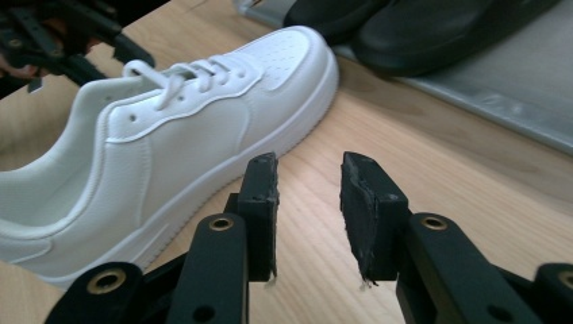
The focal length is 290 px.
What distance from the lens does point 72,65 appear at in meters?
0.22

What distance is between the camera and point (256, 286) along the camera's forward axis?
0.19m

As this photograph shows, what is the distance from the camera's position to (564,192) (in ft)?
0.59

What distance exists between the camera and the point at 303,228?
0.20 meters

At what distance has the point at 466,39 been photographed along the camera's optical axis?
0.765 feet

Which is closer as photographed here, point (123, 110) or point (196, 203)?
point (123, 110)

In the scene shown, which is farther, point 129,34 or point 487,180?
point 129,34

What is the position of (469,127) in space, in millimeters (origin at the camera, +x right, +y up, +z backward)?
(139, 27, -220)

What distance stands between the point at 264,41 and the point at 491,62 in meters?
0.19

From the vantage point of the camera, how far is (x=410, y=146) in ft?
0.73

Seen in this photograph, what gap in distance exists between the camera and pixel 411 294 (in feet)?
0.23

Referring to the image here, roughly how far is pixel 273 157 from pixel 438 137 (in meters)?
0.17

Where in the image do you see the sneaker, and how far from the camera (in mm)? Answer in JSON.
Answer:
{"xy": [176, 135], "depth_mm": 179}

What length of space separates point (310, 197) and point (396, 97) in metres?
0.12

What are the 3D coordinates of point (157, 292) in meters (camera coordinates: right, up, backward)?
(-0.029, -0.030, -0.067)

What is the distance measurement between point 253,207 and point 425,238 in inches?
1.67

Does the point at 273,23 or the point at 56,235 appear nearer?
the point at 56,235

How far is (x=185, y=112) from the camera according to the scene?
0.587 ft
